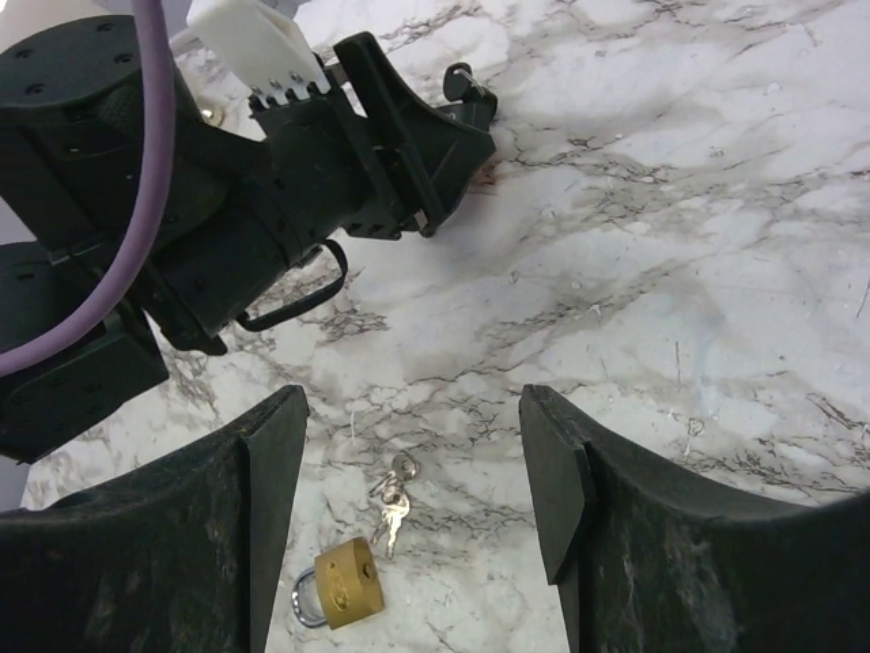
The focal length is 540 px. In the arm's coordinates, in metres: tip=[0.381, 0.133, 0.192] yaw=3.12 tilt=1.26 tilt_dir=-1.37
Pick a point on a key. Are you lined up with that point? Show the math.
Key: at (403, 465)
Going straight down, the gripper lands at: (604, 444)
Offset right in the picture ≈ -0.135 m
Offset up in the picture ≈ -0.005 m
Picture right, in the arm's axes = (cos(yaw), sin(yaw)) = (cos(3.12), sin(3.12)) = (-1.000, 0.022)
Picture up, in the arm's axes = (-sin(yaw), cos(yaw)) = (-0.022, -1.000)
Move = offset right · picture right + offset up · picture up = -0.135 · (-1.000, 0.022) + (-0.005) · (-0.022, -1.000) = (0.135, 0.002) m
Target = tip + move = (0.381, 0.133) + (0.135, 0.002) = (0.516, 0.135) m
Distance to move = √(0.135² + 0.002²) = 0.135 m
Lined up (within 0.02 m)? 0.135 ≥ 0.02, so no
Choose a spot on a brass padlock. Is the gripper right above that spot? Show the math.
Brass padlock: at (345, 572)
Going straight down, the gripper lands at: (604, 444)
Offset right in the picture ≈ -0.170 m
Offset up in the picture ≈ -0.072 m
Picture right, in the arm's axes = (cos(yaw), sin(yaw)) = (cos(3.12), sin(3.12)) = (-1.000, 0.022)
Picture up, in the arm's axes = (-sin(yaw), cos(yaw)) = (-0.022, -1.000)
Move = offset right · picture right + offset up · picture up = -0.170 · (-1.000, 0.022) + (-0.072) · (-0.022, -1.000) = (0.172, 0.068) m
Target = tip + move = (0.381, 0.133) + (0.172, 0.068) = (0.553, 0.201) m
Distance to move = √(0.172² + 0.068²) = 0.185 m
Lined up (within 0.02 m)? 0.185 ≥ 0.02, so no
